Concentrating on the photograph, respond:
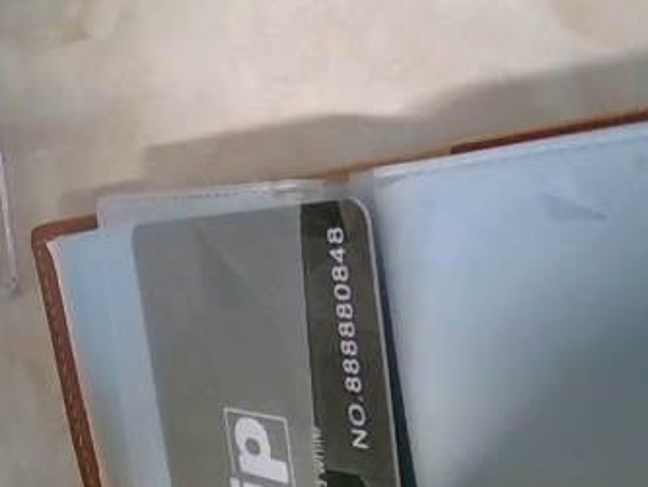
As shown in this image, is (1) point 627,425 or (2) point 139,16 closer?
(1) point 627,425

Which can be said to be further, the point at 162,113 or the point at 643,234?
the point at 162,113

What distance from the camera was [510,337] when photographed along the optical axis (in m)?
0.081

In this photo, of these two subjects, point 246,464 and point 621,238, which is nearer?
point 621,238

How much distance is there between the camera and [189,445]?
11.9cm

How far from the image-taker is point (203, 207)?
11.5cm

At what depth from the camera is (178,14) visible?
132 mm

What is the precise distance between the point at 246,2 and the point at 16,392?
0.115 metres

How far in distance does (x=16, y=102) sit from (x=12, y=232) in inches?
1.12

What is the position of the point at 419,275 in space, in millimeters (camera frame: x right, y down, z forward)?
(11, 4, 89)

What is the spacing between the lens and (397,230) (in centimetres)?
9.1

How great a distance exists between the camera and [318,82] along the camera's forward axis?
11.2 cm

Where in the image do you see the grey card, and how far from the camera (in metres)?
(259, 425), 0.107 metres

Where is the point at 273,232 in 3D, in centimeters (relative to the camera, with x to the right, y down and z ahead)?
(-0.6, -0.1, 10.2)

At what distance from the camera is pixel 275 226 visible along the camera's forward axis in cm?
10.2

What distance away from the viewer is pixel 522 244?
0.079m

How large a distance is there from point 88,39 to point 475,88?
8.6 cm

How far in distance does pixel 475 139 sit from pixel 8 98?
117 mm
